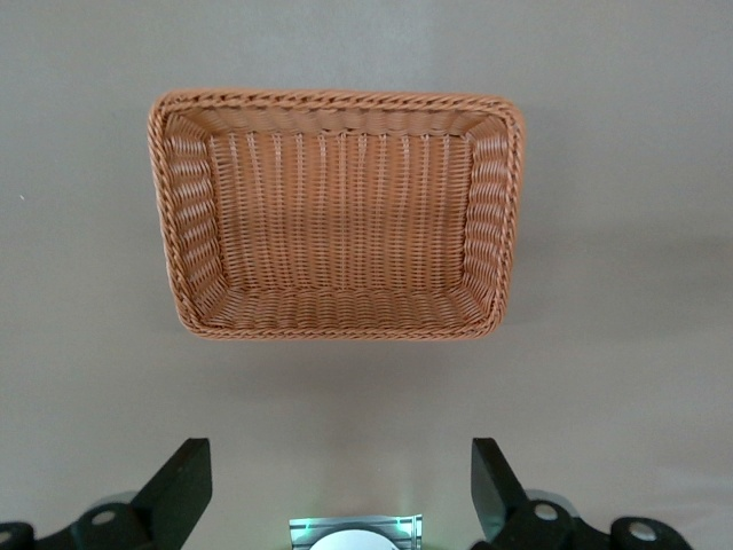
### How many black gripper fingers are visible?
Two

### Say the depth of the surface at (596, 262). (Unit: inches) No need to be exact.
20

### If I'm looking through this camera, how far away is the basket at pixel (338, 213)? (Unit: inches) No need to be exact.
19

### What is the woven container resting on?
The woven container is on a plain grey surface.

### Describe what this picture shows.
An empty brown rectangular wicker basket sits on a plain grey surface, with black gripper parts showing along the bottom edge.

